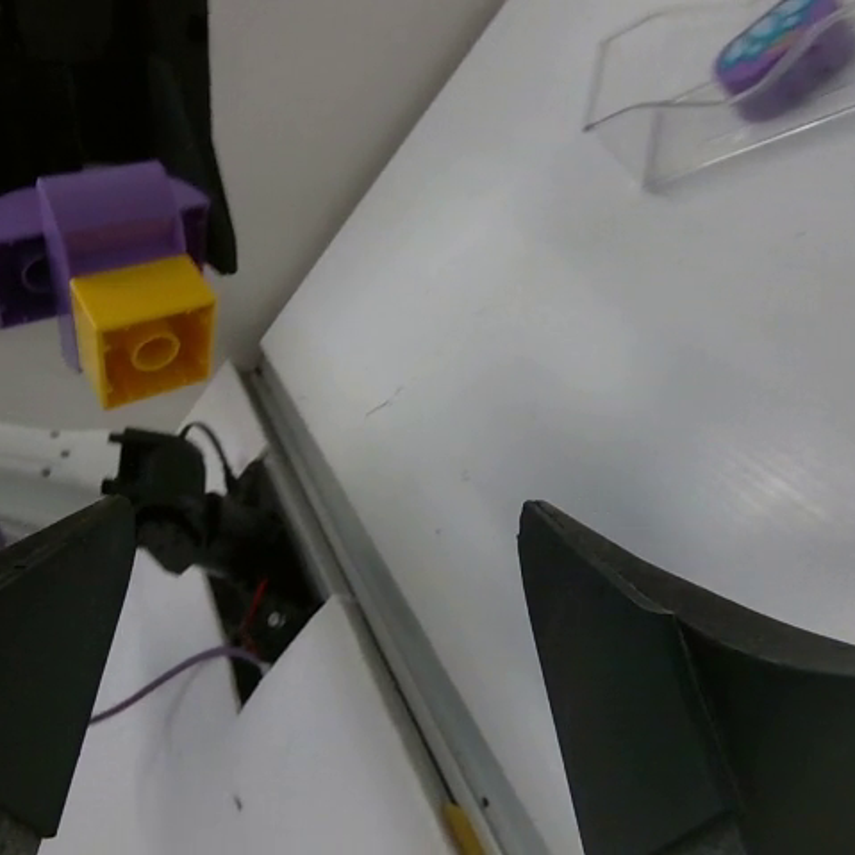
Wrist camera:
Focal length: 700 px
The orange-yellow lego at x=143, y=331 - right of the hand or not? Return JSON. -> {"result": false}
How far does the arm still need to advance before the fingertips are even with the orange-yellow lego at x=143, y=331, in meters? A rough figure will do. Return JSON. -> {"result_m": 0.05}
